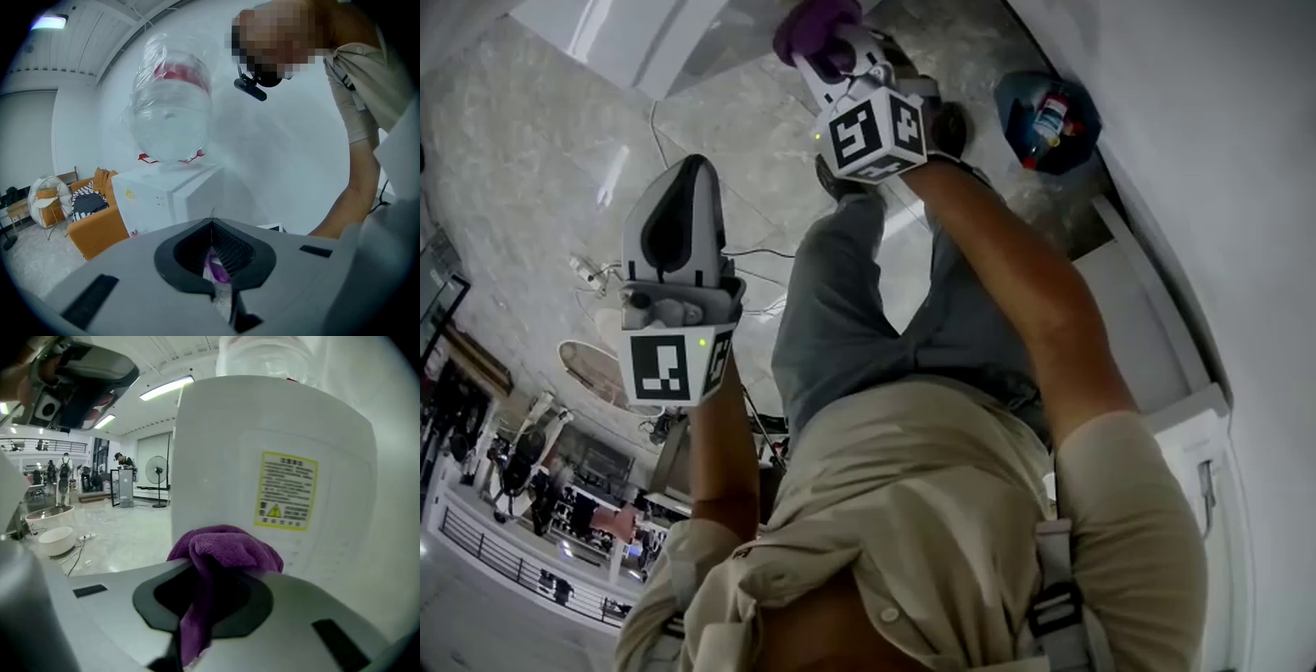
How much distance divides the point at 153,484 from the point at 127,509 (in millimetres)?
1909

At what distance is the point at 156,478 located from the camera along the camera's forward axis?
2919 mm

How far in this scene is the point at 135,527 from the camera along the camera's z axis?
59.66 inches

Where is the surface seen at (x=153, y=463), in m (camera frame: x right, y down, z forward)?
(-1.589, -1.167, 2.758)

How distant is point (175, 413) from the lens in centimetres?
279.7

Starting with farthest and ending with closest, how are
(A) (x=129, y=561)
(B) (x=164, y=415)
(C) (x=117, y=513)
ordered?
(B) (x=164, y=415) → (C) (x=117, y=513) → (A) (x=129, y=561)

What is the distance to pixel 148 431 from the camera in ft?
11.71

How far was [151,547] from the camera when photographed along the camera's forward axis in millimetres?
1090

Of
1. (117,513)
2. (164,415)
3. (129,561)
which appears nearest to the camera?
(129,561)

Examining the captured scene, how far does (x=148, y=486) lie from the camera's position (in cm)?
415.9

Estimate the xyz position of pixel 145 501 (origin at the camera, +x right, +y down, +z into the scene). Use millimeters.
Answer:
(-2424, -109, 3742)

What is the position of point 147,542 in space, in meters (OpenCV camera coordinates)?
(-0.773, 0.474, 1.188)

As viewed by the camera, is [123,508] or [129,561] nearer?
[129,561]

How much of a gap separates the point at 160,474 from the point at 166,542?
90.70 inches

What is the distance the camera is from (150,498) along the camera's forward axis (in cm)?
400.8

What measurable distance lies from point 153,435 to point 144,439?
1.831ft

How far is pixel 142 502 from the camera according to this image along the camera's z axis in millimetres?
3457

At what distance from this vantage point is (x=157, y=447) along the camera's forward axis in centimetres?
375.3

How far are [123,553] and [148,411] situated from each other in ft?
12.88

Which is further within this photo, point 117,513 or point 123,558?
point 117,513

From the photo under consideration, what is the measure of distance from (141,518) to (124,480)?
1.46 m

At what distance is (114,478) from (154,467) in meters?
1.20
